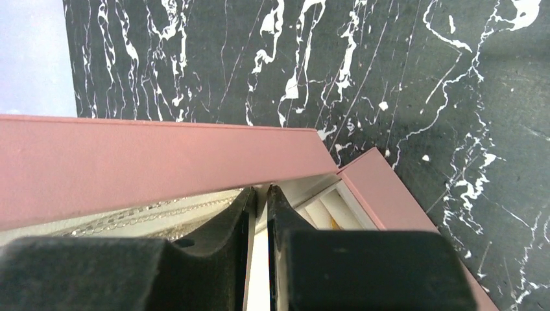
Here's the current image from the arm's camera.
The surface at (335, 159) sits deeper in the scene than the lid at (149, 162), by 13.3 cm.
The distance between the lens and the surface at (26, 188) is 8.2 cm.
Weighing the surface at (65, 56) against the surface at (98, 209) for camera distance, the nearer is the surface at (98, 209).
